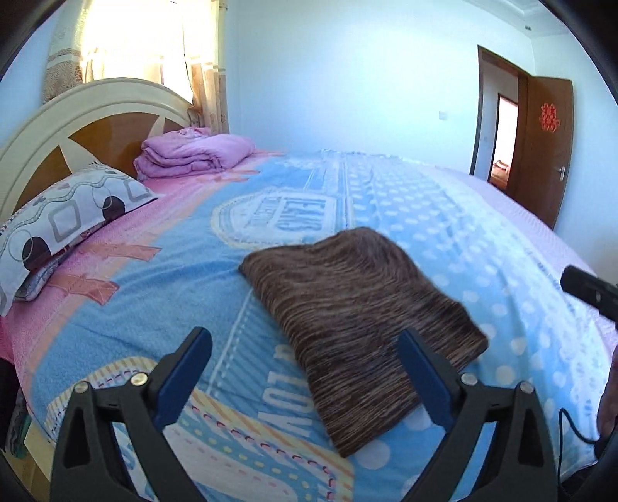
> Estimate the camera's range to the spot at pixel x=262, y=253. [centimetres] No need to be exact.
29 centimetres
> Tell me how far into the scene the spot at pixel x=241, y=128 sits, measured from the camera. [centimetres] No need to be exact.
206 centimetres
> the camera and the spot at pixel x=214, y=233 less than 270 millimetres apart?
no
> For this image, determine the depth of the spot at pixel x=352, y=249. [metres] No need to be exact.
0.32 metres
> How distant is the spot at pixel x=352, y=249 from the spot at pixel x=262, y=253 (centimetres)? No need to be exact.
12 centimetres
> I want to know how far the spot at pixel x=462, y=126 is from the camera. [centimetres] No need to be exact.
169 centimetres
